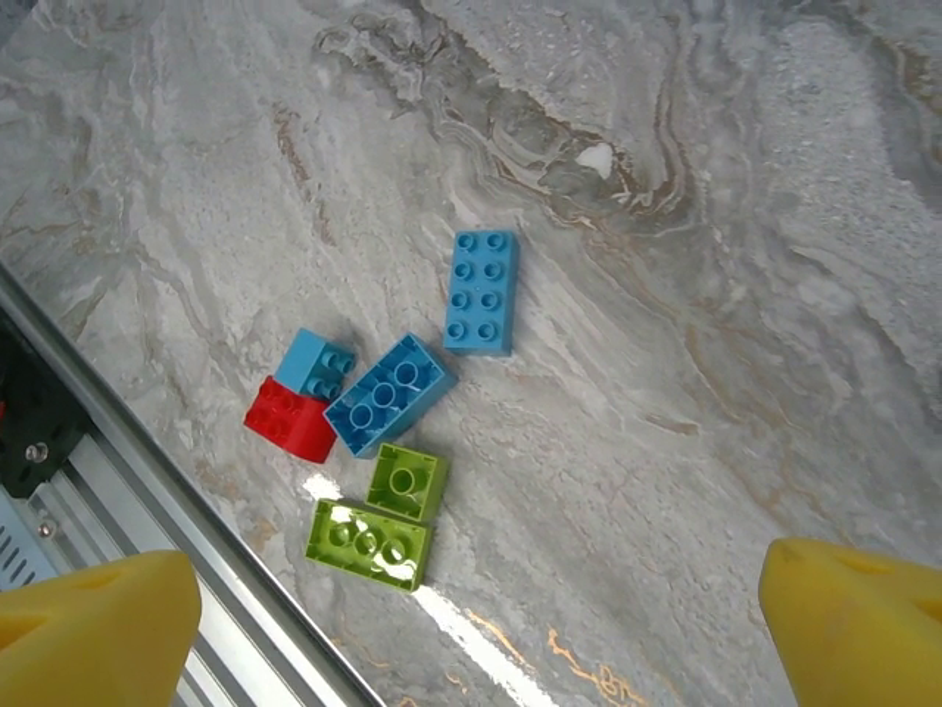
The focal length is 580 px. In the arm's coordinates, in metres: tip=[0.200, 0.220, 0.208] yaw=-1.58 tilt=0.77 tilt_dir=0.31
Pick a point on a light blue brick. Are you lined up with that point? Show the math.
Light blue brick: pixel (479, 317)
Going straight down, the gripper lands at: (598, 536)
Gap right in the picture ≈ -0.050 m
Gap up in the picture ≈ 0.109 m
Picture right, in the arm's axes = (cos(yaw), sin(yaw)) = (cos(-1.58), sin(-1.58)) = (-0.009, -1.000)
Picture up, in the arm's axes = (-sin(yaw), cos(yaw)) = (1.000, -0.009)
Move = gap right · picture right + gap up · picture up = -0.050 · (-0.009, -1.000) + 0.109 · (1.000, -0.009) = (0.109, 0.049) m
New position = tip + move = (0.200, 0.220) + (0.109, 0.049) = (0.309, 0.269) m
Length of the move = √(0.109² + 0.049²) = 0.120 m
Lined up (within 0.02 m)? 0.120 ≥ 0.02, so no
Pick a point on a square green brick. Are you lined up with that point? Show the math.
Square green brick: pixel (406, 485)
Going straight down, the gripper lands at: (598, 536)
Gap right in the picture ≈ -0.092 m
Gap up in the picture ≈ 0.026 m
Picture right, in the arm's axes = (cos(yaw), sin(yaw)) = (cos(-1.58), sin(-1.58)) = (-0.009, -1.000)
Picture up, in the arm's axes = (-sin(yaw), cos(yaw)) = (1.000, -0.009)
Move = gap right · picture right + gap up · picture up = -0.092 · (-0.009, -1.000) + 0.026 · (1.000, -0.009) = (0.027, 0.092) m
New position = tip + move = (0.200, 0.220) + (0.027, 0.092) = (0.227, 0.312) m
Length of the move = √(0.027² + 0.092²) = 0.096 m
Lined up (within 0.02 m)? 0.096 ≥ 0.02, so no
